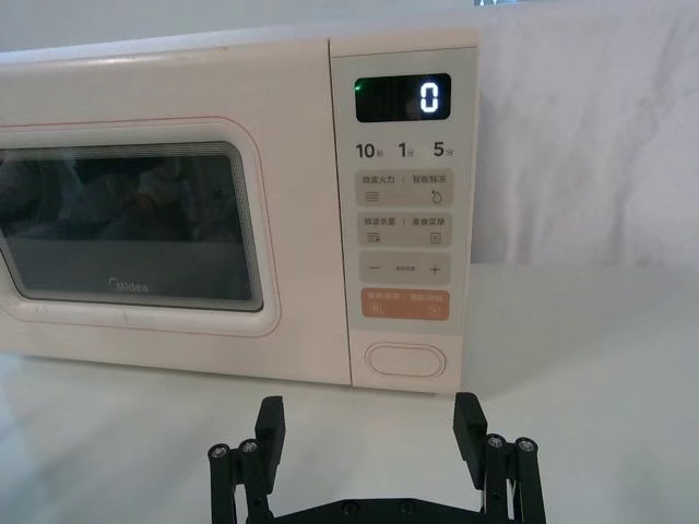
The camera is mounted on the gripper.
Prompt: Work out how far the button at (405, 358) is from the camera's viewpoint. (Unit: mm) No need to be exact. Number only.
Response: 307

Prompt: Which one is closer up, the spot at (296, 251) or the spot at (506, 391)?
Response: spot at (296, 251)

Prompt: At what distance from the camera does the spot at (390, 116) appear? (Unit: mm) No need to be exact. Number only.
Response: 241

Prompt: What distance is the spot at (608, 340) from the camera at? (Unit: mm) No need to be exact. Number only.
Response: 386

Prompt: Please identify which of the spot at (84, 480) and the spot at (446, 119) is nearest the camera.
Response: spot at (446, 119)

Prompt: how far apart the spot at (390, 116) and the spot at (506, 391)
(Unit: mm) No need to be exact. Number only.
Response: 228

